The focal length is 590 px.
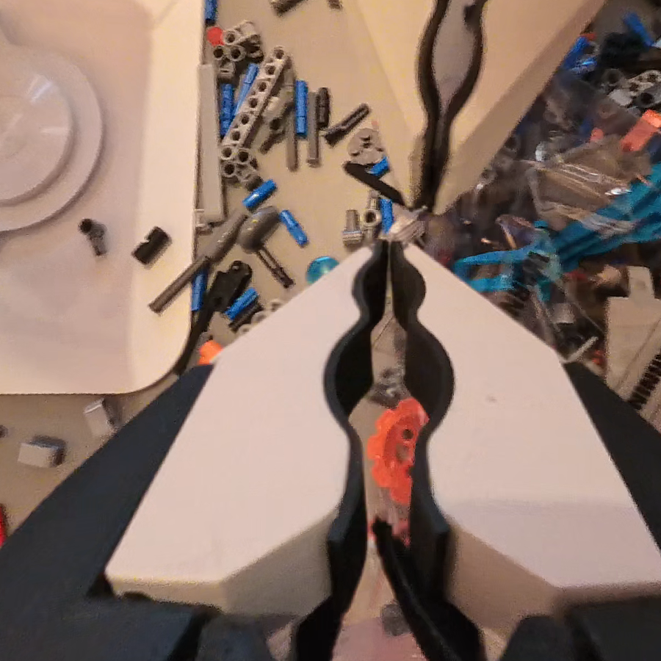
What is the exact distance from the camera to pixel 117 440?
86 mm

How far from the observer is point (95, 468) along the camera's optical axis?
8.2 centimetres

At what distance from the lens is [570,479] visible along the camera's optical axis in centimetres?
7.3

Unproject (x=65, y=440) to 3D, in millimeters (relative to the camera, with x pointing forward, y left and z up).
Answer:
(268, 110, -46)

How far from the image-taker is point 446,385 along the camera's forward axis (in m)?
0.093

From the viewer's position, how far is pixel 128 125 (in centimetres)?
27.2

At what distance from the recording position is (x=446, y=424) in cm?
8.3

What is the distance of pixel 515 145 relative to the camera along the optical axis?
217mm

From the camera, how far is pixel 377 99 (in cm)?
13.3

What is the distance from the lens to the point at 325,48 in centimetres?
25.8
